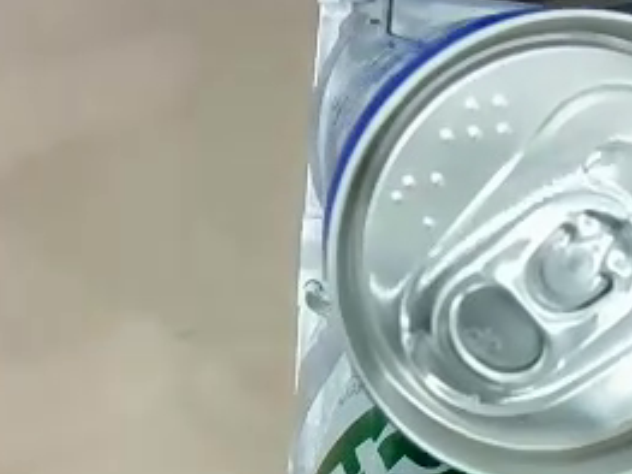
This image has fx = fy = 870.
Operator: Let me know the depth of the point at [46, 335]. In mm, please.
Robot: Maybe 239 mm.
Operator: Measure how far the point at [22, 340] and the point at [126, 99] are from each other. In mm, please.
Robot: 75 mm
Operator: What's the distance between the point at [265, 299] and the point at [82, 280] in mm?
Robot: Somewhere around 51 mm.
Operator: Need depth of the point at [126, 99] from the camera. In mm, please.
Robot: Looks like 225 mm.
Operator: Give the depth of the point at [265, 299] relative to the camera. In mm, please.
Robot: 236 mm from the camera.
